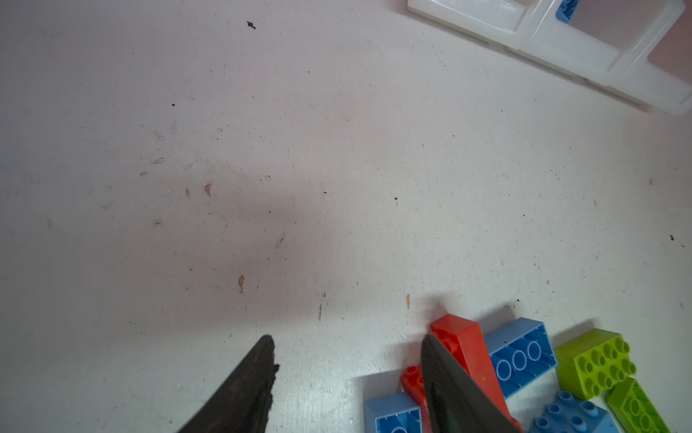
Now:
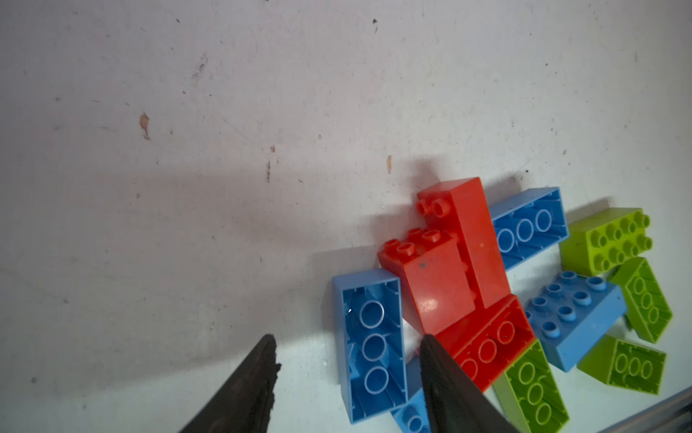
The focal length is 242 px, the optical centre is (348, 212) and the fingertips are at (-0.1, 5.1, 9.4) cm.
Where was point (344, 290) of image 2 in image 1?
[377, 419]
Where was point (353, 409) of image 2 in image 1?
out of view
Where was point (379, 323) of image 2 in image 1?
out of view
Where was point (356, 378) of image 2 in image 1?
out of view
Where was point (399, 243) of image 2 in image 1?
[418, 373]
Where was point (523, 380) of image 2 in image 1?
out of view
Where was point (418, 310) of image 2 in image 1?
out of view
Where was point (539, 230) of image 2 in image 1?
[531, 359]
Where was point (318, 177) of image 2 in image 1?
[355, 314]
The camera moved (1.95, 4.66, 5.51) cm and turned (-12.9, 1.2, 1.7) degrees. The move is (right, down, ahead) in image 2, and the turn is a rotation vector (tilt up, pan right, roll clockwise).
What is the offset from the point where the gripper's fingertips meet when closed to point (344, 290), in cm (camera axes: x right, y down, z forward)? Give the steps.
Same point in image 1: (377, 419)
Lens distortion: small, but non-square pixels can throw off triangulation
Estimated depth ≈ 12.5 cm
Right of the camera ≈ -0.2 cm
Down from the camera ≈ 3.8 cm
Offset = (right, down, depth) - fingertips = (-0.2, 3.8, 12.5) - (-0.1, 5.1, 9.4) = (-0.1, -1.3, 3.1) cm
If I closed now, would that point be between the fingertips? no
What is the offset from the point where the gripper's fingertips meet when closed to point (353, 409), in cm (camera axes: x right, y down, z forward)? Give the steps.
Same point in image 1: out of view, so can't triangulate
Estimated depth ≈ 12.1 cm
Right of the camera ≈ 0.2 cm
Down from the camera ≈ 9.2 cm
Offset = (right, down, depth) - fingertips = (0.2, 9.2, 12.1) - (-0.1, 5.1, 9.4) = (0.3, 4.1, 2.7) cm
If I closed now, would that point be between the fingertips? no
